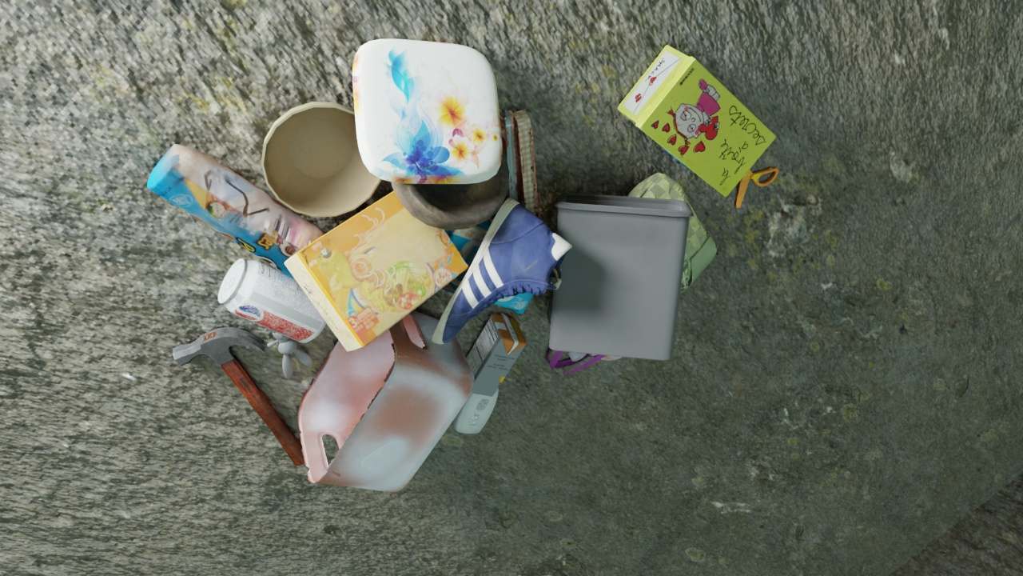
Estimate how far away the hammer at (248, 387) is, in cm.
113.8
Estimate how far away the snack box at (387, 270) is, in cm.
97.6
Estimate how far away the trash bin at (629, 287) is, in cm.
107.7
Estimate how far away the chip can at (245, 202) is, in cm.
94.2
